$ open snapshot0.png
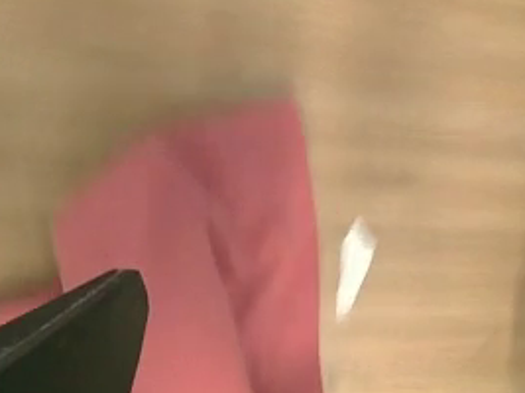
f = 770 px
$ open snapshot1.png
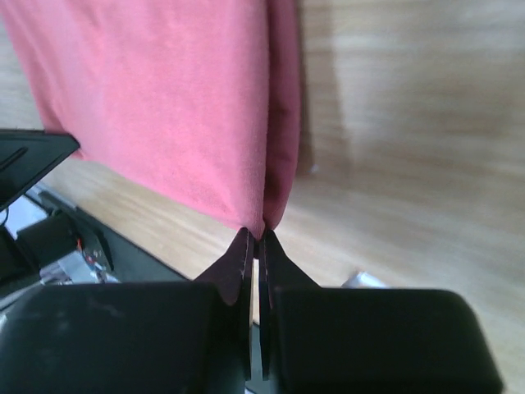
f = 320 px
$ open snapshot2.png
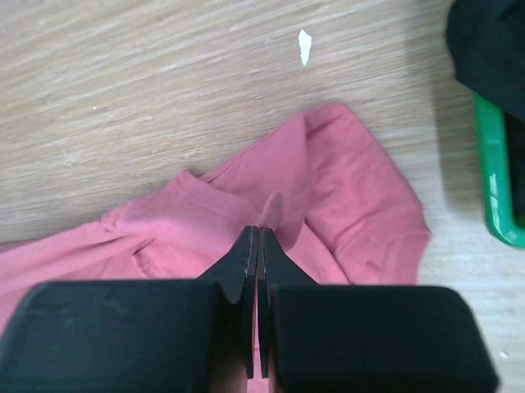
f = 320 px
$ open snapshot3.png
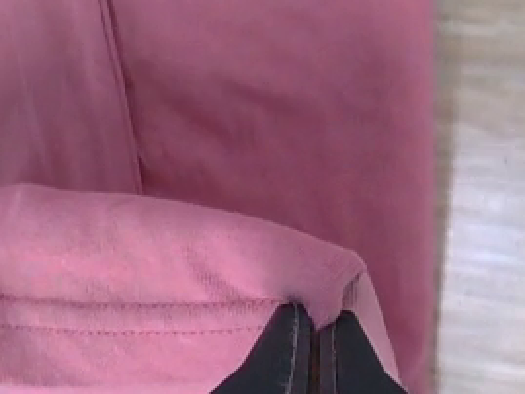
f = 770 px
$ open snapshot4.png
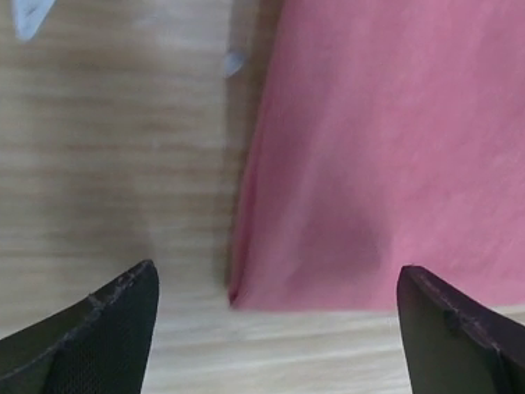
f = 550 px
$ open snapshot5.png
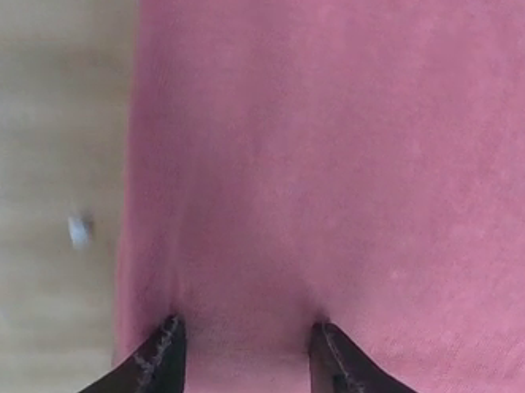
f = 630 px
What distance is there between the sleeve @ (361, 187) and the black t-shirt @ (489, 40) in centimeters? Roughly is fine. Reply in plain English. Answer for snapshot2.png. Just about 13 cm.
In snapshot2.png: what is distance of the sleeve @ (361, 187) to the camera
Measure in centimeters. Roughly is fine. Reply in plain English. 26 cm or so.
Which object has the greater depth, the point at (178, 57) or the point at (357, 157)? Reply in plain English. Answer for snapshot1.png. The point at (178, 57) is further.
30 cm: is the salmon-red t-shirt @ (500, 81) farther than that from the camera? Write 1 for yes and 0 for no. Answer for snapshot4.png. 0
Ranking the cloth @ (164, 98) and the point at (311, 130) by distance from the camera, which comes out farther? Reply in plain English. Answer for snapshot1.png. The cloth @ (164, 98), it's more distant.
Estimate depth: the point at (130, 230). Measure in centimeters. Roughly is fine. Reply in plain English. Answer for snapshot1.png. I'd estimate 34 cm.
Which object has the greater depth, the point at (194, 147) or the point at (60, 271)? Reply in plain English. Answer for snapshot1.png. It would be the point at (60, 271).
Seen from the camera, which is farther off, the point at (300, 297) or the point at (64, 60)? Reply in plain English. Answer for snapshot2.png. The point at (64, 60) is further.
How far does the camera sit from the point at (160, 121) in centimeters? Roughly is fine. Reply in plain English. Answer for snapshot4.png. Estimated at 14 cm.
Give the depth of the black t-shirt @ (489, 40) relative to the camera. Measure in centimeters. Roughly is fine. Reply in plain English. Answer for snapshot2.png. That's 17 cm.
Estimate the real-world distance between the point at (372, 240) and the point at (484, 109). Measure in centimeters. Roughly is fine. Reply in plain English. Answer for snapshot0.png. I'd say 6 cm.
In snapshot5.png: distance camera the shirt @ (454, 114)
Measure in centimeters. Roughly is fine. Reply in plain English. It's 14 cm away.
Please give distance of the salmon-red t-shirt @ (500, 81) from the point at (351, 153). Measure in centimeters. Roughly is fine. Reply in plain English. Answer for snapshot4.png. My estimate is 5 cm.
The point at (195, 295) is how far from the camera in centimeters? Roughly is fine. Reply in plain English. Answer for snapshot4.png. That's 16 cm.
